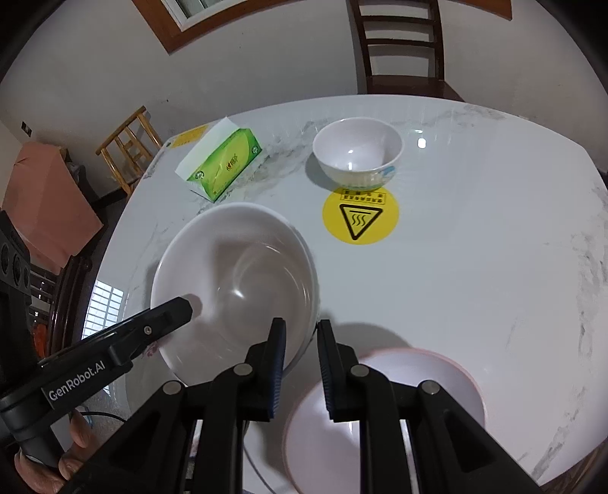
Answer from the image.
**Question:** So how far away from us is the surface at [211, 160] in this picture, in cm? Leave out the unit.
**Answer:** 33.3

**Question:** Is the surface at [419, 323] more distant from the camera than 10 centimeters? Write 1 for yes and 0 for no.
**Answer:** 1

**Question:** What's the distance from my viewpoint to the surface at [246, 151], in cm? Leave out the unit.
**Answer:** 36.1

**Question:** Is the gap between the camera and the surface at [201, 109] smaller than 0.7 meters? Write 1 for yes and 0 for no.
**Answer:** 0

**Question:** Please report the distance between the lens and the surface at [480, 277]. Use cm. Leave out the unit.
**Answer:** 20.7

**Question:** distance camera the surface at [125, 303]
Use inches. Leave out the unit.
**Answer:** 13.8

